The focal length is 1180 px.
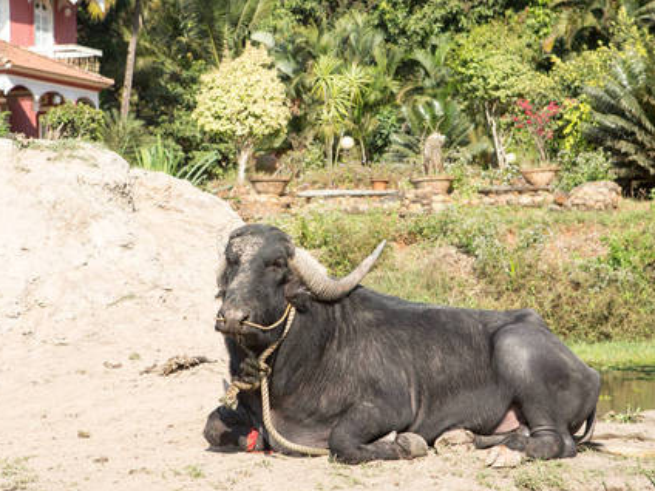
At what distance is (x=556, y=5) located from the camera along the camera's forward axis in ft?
114

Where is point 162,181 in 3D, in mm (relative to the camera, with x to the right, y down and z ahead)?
(-2116, -824, 15204)

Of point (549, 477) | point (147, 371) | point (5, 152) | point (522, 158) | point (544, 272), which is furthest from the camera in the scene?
point (522, 158)

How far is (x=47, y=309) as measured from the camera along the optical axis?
11.4m

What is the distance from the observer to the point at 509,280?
1815 cm

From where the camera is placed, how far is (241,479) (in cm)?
630

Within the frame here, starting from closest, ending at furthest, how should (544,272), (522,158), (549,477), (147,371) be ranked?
(549,477)
(147,371)
(544,272)
(522,158)

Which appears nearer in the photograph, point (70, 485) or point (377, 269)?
point (70, 485)

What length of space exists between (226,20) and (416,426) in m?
33.1

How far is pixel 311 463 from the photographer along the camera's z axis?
652 cm

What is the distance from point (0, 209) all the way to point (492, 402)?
6.91 m

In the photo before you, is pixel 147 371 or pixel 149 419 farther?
pixel 147 371

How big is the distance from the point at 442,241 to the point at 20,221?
8911 mm

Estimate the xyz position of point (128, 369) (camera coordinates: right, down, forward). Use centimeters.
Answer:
(-171, 107, 1015)

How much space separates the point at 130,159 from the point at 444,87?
11.0m

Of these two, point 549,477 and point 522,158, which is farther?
point 522,158

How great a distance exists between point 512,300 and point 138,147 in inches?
552

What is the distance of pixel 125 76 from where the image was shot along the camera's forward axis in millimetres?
39297

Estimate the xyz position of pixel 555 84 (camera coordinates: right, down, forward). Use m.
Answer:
(5.70, -4.04, 29.82)

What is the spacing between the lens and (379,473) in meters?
6.29

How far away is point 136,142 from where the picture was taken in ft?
99.7

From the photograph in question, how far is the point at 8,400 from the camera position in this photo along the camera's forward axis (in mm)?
9387

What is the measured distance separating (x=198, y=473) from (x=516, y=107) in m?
25.3
